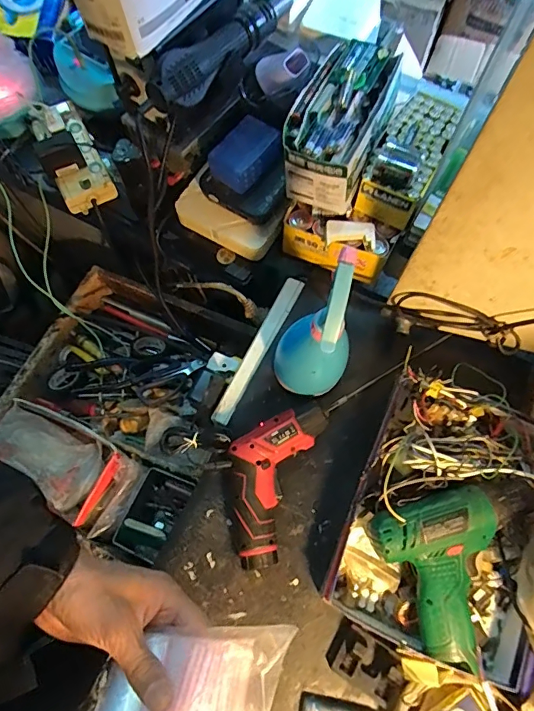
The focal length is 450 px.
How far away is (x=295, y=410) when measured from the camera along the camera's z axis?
1.704 ft

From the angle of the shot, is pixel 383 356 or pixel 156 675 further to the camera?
pixel 383 356

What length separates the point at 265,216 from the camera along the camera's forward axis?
0.594 metres

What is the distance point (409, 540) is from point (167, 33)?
0.579m

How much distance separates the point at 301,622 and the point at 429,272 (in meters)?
0.392

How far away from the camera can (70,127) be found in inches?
25.93

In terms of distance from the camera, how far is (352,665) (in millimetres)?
464

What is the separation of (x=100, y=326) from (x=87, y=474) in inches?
9.92

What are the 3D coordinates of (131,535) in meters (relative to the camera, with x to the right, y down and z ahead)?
(-0.180, 0.239, 0.597)

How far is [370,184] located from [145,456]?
1.583 ft

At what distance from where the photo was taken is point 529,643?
1.421 feet

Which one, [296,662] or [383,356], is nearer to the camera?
[296,662]

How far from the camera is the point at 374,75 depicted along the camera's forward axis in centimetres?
53.1

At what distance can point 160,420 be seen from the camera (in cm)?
65.9

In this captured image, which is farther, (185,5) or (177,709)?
(185,5)

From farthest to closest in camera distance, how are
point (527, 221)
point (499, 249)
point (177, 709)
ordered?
point (499, 249) → point (527, 221) → point (177, 709)

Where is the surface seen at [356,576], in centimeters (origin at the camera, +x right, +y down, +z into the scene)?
(9.5, 23.4, 47.6)

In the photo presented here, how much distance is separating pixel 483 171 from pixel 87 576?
0.423 m

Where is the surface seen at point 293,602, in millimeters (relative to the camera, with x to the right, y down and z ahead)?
(29, 267, 488)

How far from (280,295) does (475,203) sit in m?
0.295

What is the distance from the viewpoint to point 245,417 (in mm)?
550

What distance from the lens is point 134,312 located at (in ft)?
2.595

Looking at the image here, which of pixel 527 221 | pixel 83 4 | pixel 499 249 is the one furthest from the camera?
pixel 83 4
